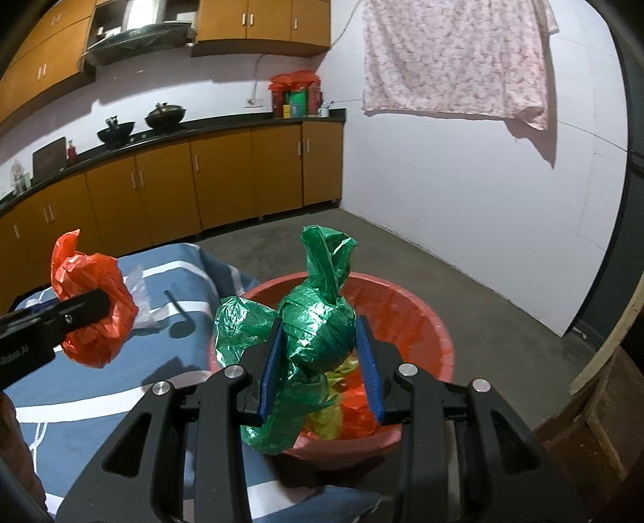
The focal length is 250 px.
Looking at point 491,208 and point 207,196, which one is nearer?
point 491,208

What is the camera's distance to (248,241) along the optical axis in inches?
61.83

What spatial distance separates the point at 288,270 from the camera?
1.284m

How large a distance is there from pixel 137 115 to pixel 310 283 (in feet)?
7.182

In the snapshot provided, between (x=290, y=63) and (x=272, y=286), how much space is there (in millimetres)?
2329

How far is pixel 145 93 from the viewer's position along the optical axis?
1.233 m

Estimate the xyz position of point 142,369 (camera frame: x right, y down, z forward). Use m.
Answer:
(-0.198, 0.118, 0.201)

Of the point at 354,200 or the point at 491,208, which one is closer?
the point at 491,208

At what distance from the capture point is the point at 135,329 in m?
0.251

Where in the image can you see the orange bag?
[100, 273]

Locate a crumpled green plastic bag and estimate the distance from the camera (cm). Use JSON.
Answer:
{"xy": [313, 333], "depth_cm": 10.2}

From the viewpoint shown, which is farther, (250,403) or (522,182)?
(522,182)

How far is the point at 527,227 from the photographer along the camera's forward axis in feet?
2.765

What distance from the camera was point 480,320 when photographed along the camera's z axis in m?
0.917

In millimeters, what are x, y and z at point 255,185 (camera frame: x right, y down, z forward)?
(-462, -530, 1628)

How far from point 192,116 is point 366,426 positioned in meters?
2.202

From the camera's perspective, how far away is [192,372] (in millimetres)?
210

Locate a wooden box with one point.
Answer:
[604, 417]

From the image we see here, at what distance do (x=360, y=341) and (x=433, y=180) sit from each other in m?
1.386

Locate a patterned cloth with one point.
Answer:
[455,56]

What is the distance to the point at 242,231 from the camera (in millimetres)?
1704

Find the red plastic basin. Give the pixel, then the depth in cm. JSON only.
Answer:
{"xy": [434, 322], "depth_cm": 28.5}
